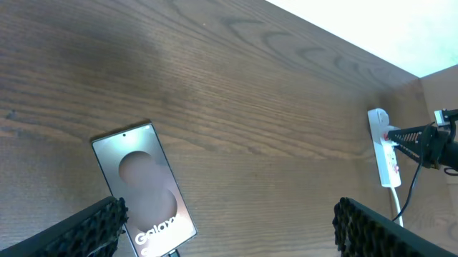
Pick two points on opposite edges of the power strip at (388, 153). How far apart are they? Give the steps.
Actual span ~ 20.5 cm
Edge pixels: (380, 108), (394, 187)
Apparent span = sqrt((394 - 380)**2 + (187 - 108)**2) = 80 px
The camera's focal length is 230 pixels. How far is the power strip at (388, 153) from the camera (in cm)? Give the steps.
Depth = focal length * actual span / apparent span = 230 * 20.5 / 80 = 58.9 cm
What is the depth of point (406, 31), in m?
0.650
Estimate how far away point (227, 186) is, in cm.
36.0
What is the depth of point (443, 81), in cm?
85.3
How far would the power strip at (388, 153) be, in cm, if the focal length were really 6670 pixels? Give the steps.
Depth = focal length * actual span / apparent span = 6670 * 20.5 / 80 = 1709.2 cm
